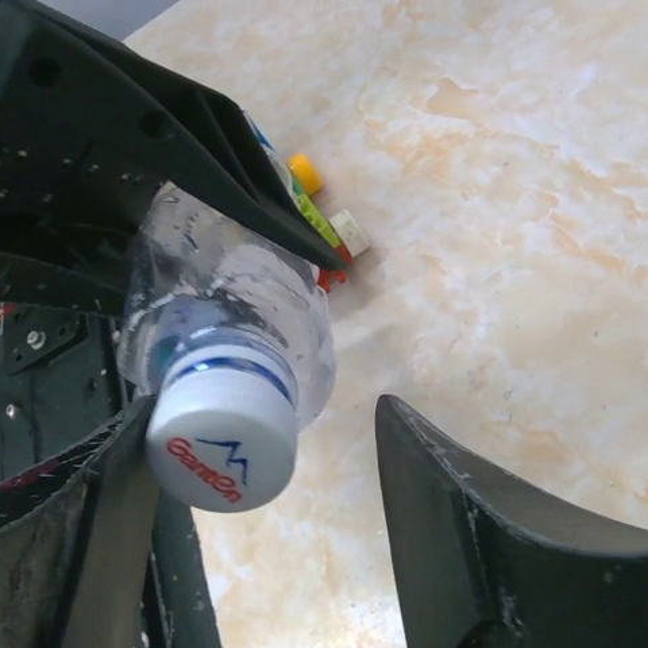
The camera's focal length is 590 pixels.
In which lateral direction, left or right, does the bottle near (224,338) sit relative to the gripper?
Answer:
left
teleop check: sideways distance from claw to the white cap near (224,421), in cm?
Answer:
left by 0.8
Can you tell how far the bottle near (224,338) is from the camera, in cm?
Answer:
13.4
